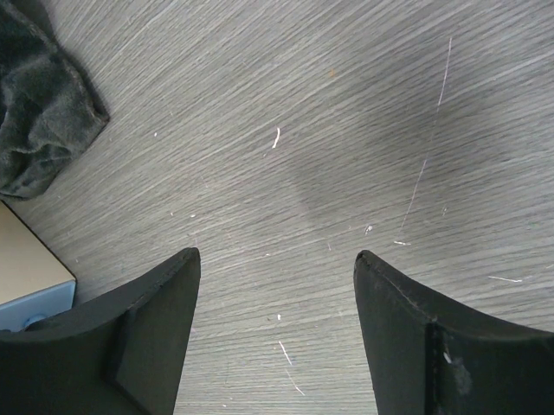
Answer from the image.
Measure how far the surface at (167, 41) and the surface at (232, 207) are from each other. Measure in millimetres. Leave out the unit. 116
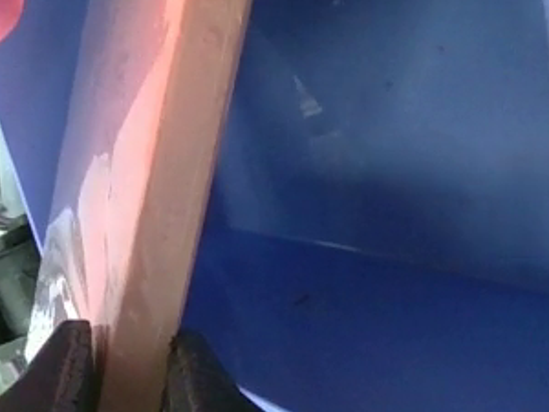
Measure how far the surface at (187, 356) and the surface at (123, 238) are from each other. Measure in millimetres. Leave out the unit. 26
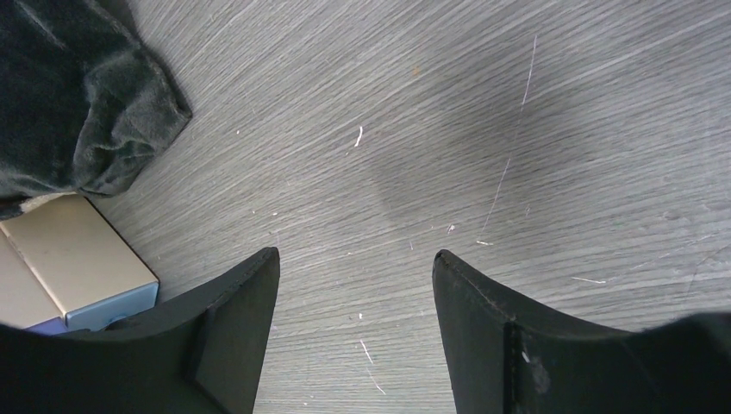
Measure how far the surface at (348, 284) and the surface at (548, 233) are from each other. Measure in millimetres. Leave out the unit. 122
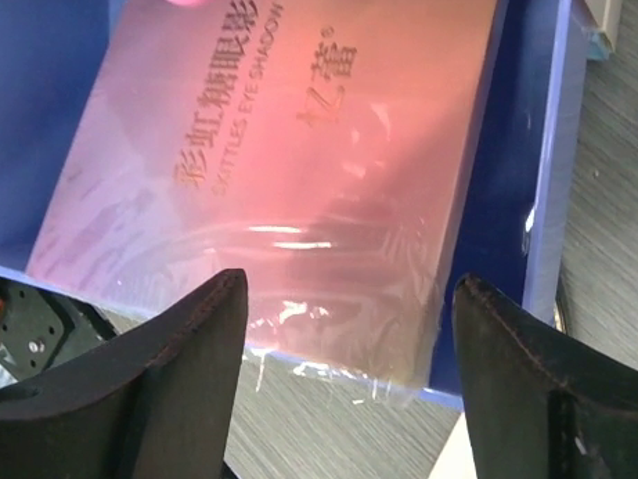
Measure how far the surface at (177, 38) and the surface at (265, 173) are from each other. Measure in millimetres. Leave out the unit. 71
